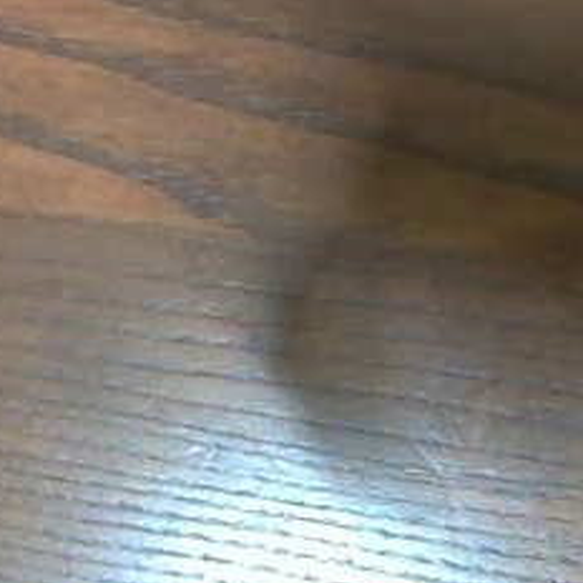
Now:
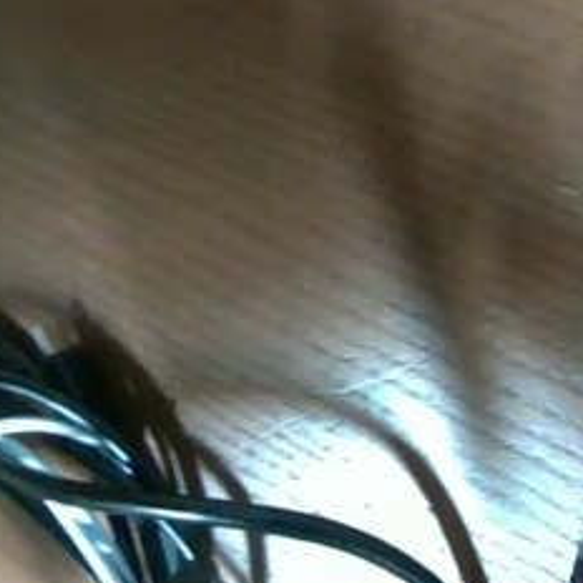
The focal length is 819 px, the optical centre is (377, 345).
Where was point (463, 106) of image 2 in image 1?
out of view
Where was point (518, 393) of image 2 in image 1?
out of view
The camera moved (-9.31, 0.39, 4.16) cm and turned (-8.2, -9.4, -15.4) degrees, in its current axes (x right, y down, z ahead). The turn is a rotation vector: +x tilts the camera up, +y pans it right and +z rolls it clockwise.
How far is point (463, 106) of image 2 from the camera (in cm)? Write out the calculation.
Same point in image 1: out of view, so can't triangulate
Depth by eye: about 14.1 cm
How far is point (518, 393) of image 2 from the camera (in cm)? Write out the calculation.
Same point in image 1: out of view, so can't triangulate
Depth by eye: about 14.6 cm
